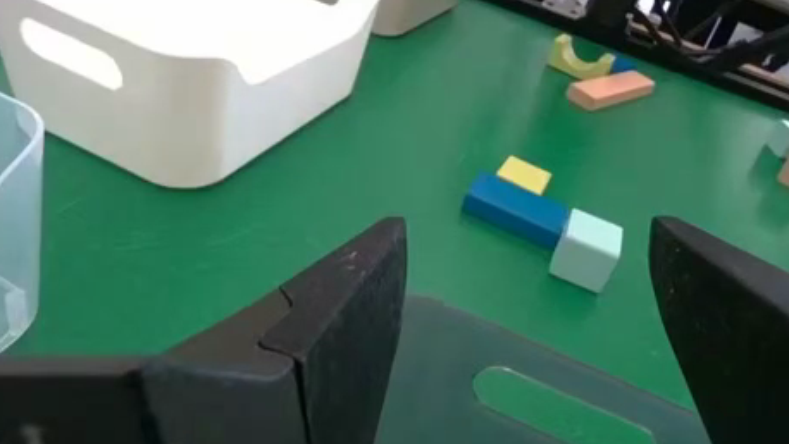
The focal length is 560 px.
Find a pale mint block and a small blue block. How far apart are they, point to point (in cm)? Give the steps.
Pale mint block: pixel (588, 248), depth ≈ 29.7 cm
Small blue block: pixel (500, 202), depth ≈ 33.1 cm
Difference across the image ≈ 5.0 cm
Depth difference = 33.1 - 29.7 = 3.4 cm
Distance = sqrt(difference across the image^2 + depth difference^2) = sqrt(5.0^2 + 3.4^2) = 6.0 cm
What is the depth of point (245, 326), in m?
0.065
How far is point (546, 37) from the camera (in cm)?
66.2
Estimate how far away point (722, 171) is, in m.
0.485
